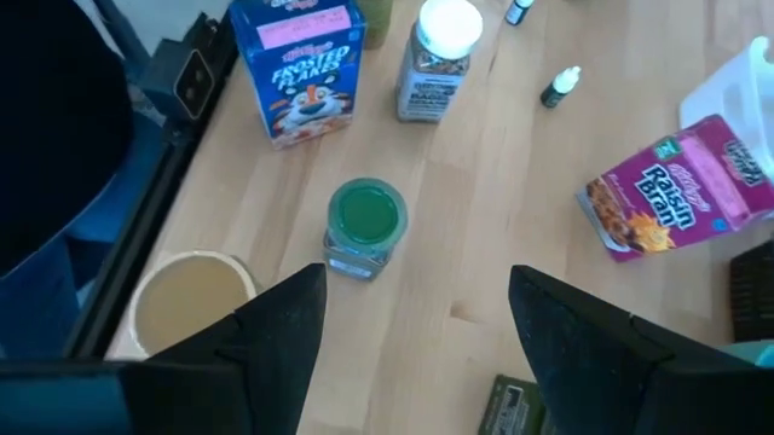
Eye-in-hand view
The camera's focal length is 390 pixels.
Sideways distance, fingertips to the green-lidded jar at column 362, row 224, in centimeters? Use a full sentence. Measured sideways from the fingers, the position of the green-lidded jar at column 362, row 224 is 2.3 cm to the left.
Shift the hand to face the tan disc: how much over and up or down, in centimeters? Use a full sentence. In the wrist camera view, aligning the jaws with the tan disc takes a move of 10.3 cm to the left and 5.0 cm down.
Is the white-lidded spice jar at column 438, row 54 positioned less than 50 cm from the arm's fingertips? Yes
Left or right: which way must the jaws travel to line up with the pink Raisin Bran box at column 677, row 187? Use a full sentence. Compared with the jaws, the pink Raisin Bran box is off to the right.
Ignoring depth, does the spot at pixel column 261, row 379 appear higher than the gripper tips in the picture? No.
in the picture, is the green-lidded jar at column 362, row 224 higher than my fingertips Yes.
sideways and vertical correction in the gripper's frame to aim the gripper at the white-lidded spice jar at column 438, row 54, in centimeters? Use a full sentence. In the gripper's frame, pointing the fingers straight at the white-lidded spice jar at column 438, row 54 calls for a shift of 2.6 cm to the right and 6.5 cm up.
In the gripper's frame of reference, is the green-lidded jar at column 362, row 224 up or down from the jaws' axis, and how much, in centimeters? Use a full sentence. The TCP, moving up or down in the gripper's own frame to center on the green-lidded jar at column 362, row 224, needs to go 2.4 cm down.
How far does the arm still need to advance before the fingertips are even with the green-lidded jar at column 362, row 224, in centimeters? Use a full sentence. Moving straight along its axis, the tool tip reaches the level of the green-lidded jar at column 362, row 224 after 10.5 cm.
